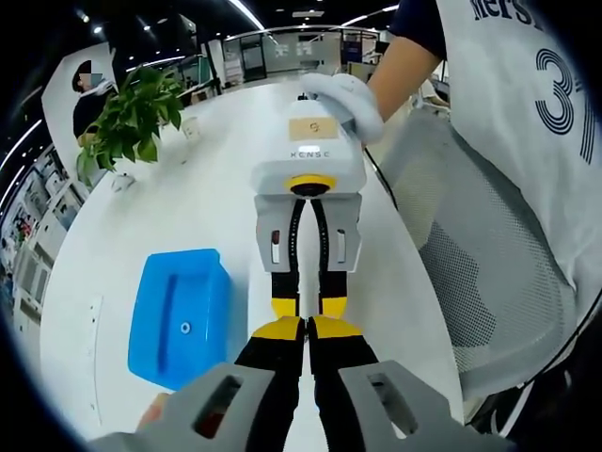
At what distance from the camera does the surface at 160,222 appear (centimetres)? 32.7 cm
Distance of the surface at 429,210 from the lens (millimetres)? 278 mm
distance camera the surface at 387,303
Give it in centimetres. 20.8 cm
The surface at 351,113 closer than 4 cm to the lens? no
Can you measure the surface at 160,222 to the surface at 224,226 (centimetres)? 16.4 cm
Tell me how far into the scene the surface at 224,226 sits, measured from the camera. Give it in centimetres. 30.7 cm
